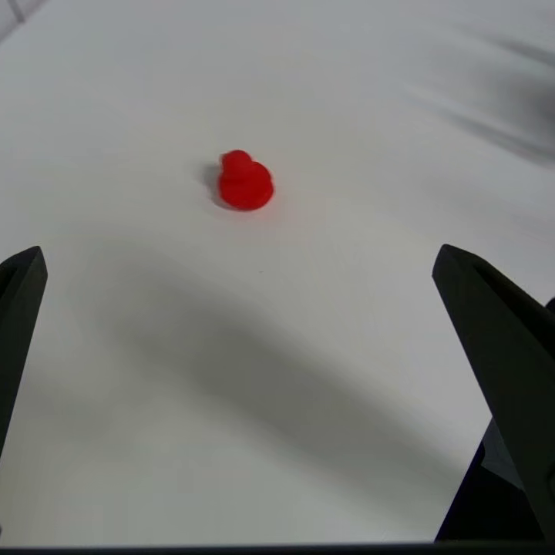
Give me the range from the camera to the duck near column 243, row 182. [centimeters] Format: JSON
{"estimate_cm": 40.7}
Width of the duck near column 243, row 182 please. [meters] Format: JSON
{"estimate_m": 0.048}
